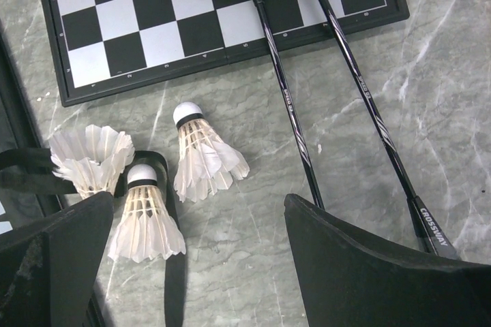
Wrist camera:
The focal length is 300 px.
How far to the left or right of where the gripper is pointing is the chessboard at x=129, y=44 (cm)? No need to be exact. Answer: left by 7 centimeters
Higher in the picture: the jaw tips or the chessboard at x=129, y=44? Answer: the chessboard at x=129, y=44
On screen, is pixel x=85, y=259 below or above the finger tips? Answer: below
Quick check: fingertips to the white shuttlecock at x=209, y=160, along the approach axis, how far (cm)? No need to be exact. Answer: 7 centimeters
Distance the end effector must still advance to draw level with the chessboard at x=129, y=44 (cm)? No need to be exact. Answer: 18 centimeters
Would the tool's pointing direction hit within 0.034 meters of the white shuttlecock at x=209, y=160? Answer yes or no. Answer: no
